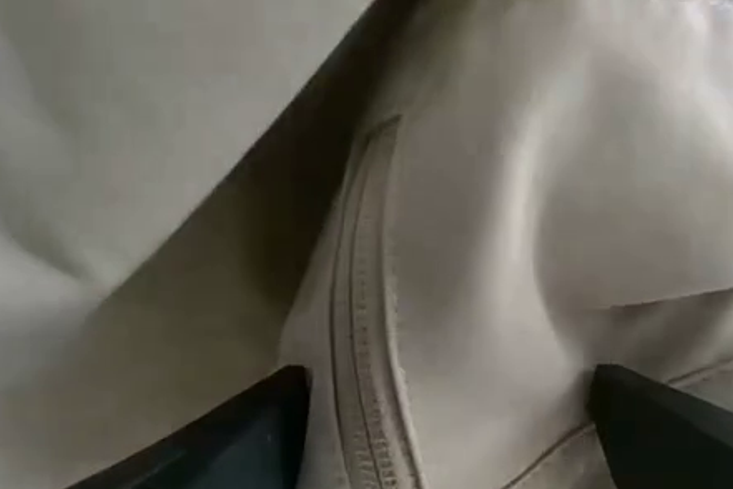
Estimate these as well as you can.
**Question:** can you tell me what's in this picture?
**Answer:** it's a close-up of rumpled beige-grey fabric with a zipper and some stitched seams, with two dark gripper tips poking in at the bottom.

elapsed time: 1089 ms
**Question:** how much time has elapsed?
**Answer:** 1089 ms have elapsed.

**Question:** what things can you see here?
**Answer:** beige fabric, a zipper, dark gripper tips

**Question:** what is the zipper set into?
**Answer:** the beige fabric

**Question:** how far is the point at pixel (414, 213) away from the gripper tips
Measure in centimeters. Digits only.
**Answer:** 3.8

